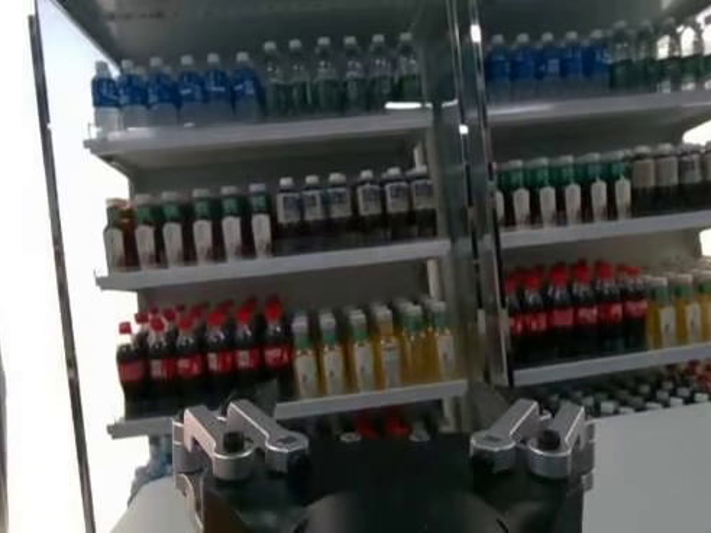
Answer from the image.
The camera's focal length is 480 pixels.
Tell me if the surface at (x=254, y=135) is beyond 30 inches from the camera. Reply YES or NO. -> YES
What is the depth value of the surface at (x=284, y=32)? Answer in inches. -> I'd say 57.5 inches.
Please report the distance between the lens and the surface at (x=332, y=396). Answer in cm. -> 118.0 centimetres.
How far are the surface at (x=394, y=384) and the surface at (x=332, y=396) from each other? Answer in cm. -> approx 16.1 centimetres
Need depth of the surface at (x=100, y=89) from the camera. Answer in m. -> It's about 1.193 metres away.
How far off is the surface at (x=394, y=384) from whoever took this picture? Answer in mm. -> Estimated at 1208 millimetres.
